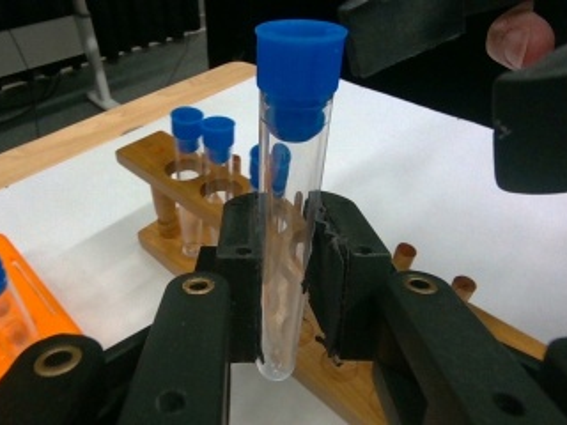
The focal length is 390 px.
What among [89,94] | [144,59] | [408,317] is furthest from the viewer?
[144,59]

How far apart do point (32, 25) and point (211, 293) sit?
179.7 centimetres

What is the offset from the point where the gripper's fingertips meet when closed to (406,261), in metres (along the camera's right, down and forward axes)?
(0.060, 0.016, 0.081)

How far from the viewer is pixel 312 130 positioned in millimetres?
63

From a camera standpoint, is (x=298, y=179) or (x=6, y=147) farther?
(x=6, y=147)

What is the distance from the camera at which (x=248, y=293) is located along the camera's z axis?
78 mm

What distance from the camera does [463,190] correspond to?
35.7 cm

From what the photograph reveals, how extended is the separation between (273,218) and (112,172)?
0.32m

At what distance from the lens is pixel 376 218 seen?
0.32m

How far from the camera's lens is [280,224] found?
0.248 feet

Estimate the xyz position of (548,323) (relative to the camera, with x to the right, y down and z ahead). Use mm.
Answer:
(167, 70, 258)

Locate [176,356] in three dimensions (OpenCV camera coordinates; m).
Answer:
(-0.015, 0.020, 0.053)

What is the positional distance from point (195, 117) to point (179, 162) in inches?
1.13

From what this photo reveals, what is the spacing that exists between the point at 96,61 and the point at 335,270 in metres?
1.83

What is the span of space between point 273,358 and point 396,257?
0.11 meters

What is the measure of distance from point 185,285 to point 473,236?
0.29 m

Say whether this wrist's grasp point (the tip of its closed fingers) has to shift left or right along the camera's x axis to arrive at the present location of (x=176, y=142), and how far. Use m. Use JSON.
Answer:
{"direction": "left", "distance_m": 0.055}

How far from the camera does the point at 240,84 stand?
50.4 centimetres

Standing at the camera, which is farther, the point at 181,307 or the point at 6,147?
the point at 6,147

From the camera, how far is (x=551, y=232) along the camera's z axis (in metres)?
0.32

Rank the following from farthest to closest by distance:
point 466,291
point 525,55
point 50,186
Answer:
point 50,186 → point 466,291 → point 525,55

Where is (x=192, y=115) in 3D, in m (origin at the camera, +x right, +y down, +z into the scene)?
(-0.046, -0.048, 0.189)

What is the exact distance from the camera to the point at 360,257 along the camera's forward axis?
7.3 centimetres

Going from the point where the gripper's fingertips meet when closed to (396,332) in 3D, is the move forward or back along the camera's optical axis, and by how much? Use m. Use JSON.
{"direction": "back", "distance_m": 0.047}

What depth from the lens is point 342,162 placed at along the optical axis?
0.38 meters

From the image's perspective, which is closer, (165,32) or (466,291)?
(466,291)

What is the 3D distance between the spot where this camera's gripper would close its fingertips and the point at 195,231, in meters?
0.14
